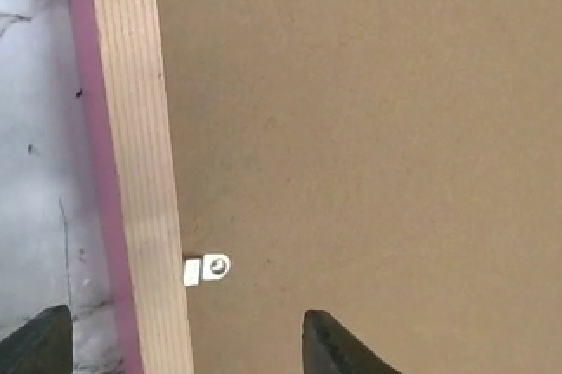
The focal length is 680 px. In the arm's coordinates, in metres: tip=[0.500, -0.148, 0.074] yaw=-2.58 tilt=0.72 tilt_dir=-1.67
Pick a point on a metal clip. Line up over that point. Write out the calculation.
Metal clip: pixel (214, 265)
Where the gripper would land: (125, 271)
Gap right in the picture ≈ 0.029 m
Gap up in the picture ≈ -0.006 m
Picture right, in the arm's axes = (cos(yaw), sin(yaw)) = (cos(-2.58), sin(-2.58)) = (-0.846, -0.533)
Picture up, in the arm's axes = (-sin(yaw), cos(yaw)) = (0.533, -0.846)
Move = gap right × picture right + gap up × picture up = 0.029 × (-0.846, -0.533) + (-0.006) × (0.533, -0.846) = (-0.028, -0.010) m
New position = tip + move = (0.500, -0.148) + (-0.028, -0.010) = (0.472, -0.158) m
Distance to move = √((-0.028)² + (-0.010)²) = 0.030 m
Already lined up (within 0.02 m)? 0.030 ≥ 0.02, so no
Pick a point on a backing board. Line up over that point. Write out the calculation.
Backing board: pixel (463, 96)
Where the gripper would land: (125, 271)
Gap right in the picture ≈ 0.121 m
Gap up in the picture ≈ 0.038 m
Picture right, in the arm's axes = (cos(yaw), sin(yaw)) = (cos(-2.58), sin(-2.58)) = (-0.846, -0.533)
Picture up, in the arm's axes = (-sin(yaw), cos(yaw)) = (0.533, -0.846)
Move = gap right × picture right + gap up × picture up = 0.121 × (-0.846, -0.533) + 0.038 × (0.533, -0.846) = (-0.082, -0.097) m
New position = tip + move = (0.500, -0.148) + (-0.082, -0.097) = (0.418, -0.245) m
Distance to move = √((-0.082)² + (-0.097)²) = 0.127 m
Already lined up (within 0.02 m)? 0.127 ≥ 0.02, so no
